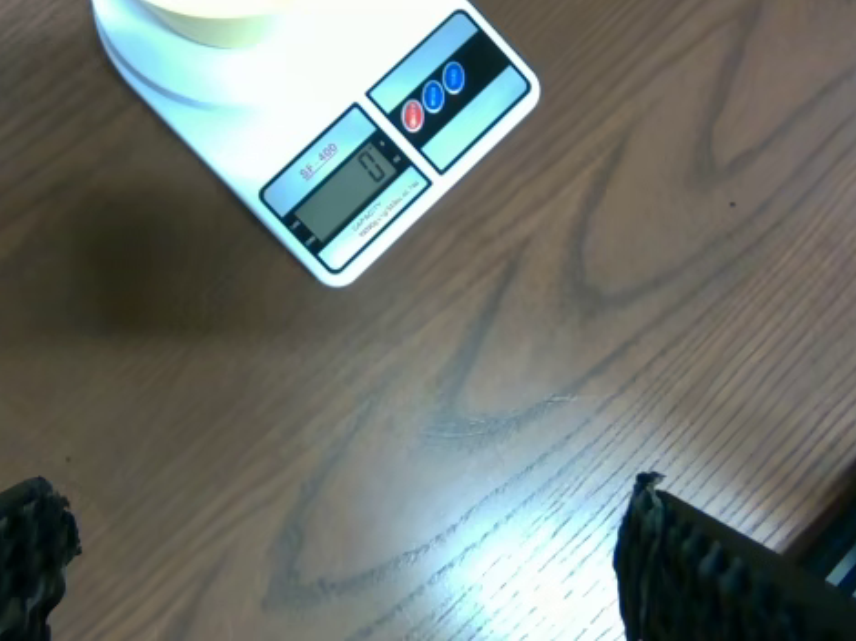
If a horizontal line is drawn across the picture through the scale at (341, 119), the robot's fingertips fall below it.
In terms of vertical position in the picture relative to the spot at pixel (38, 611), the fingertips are further up.
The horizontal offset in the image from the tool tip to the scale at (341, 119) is 0.4 centimetres to the left.
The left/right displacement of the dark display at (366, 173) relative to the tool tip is 0.8 centimetres to the right.
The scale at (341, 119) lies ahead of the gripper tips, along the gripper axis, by 23.0 centimetres.
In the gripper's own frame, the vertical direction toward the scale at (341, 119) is up.
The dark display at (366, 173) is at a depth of 28.9 centimetres.
